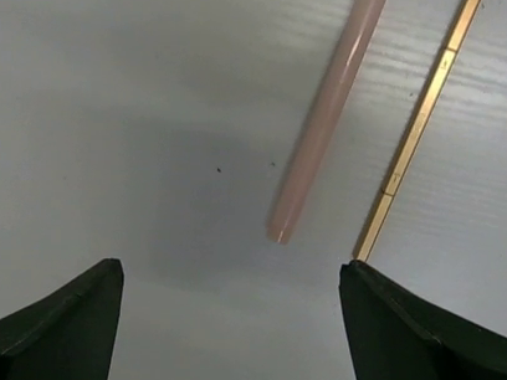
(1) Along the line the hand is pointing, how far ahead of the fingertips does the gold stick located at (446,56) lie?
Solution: 11.4 cm
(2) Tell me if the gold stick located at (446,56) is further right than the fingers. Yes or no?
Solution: Yes
